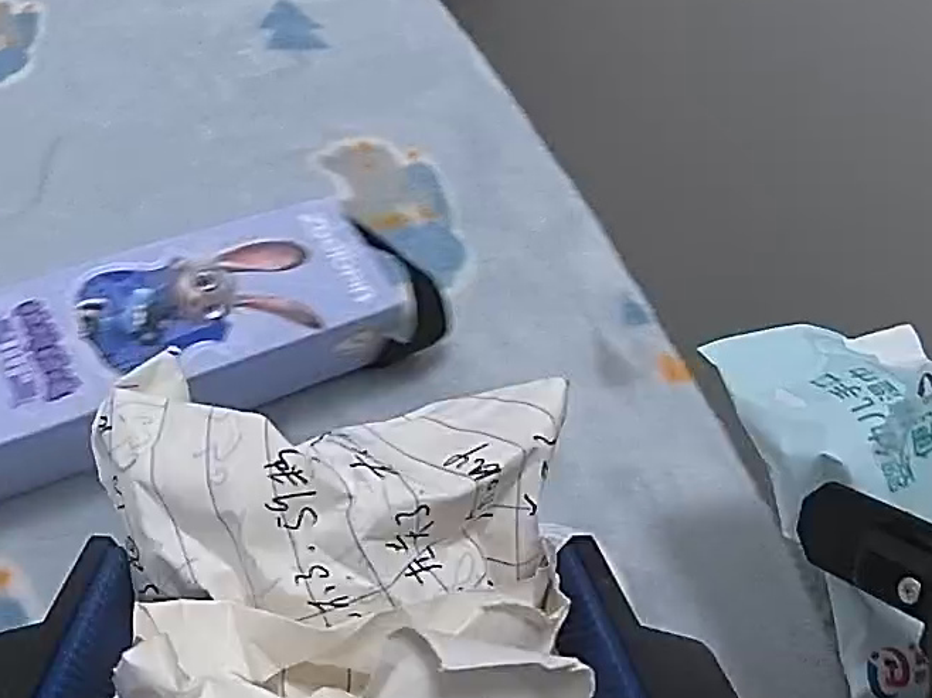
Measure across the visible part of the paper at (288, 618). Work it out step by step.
Real span ≈ 5.1 cm
Endpoints: (136, 609), (554, 634)
Span in pixels = √((554 − 136)² + (634 − 609)²) = 419 px
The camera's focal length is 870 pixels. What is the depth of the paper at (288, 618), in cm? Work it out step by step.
Distance = focal length × real span ÷ span in pixels = 870 × 5.1 ÷ 419 = 10.6 cm
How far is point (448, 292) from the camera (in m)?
0.30
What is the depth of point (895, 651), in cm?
14.7
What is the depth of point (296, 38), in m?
0.40
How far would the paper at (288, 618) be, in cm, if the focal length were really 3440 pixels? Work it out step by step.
Distance = focal length × real span ÷ span in pixels = 3440 × 5.1 ÷ 419 = 41.9 cm
